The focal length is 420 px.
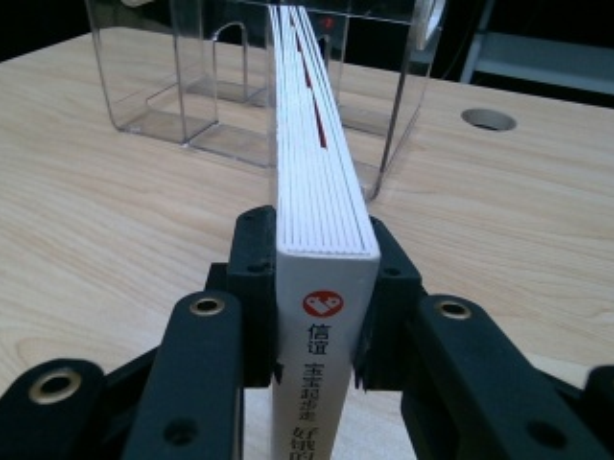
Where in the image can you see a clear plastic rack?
(250, 77)

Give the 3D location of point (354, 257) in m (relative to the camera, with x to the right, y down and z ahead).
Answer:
(0.008, 0.005, 0.070)

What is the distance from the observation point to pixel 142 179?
302 mm

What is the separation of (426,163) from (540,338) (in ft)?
0.545

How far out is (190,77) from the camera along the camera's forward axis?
0.309 metres

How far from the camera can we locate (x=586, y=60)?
154.5 centimetres

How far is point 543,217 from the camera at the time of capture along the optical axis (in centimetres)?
29.5

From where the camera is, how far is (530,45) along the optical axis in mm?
1581

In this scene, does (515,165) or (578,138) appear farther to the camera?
(578,138)

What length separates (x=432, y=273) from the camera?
0.247 metres

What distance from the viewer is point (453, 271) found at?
0.818 feet

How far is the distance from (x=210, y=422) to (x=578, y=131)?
45.4cm

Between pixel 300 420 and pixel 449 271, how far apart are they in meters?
0.180

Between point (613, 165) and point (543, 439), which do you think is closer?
point (543, 439)

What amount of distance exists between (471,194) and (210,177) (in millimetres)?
191

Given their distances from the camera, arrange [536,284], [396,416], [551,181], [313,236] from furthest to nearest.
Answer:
1. [551,181]
2. [536,284]
3. [396,416]
4. [313,236]

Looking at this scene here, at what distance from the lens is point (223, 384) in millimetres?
54

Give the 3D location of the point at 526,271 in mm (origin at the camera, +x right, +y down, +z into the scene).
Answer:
(127, 24, 253)
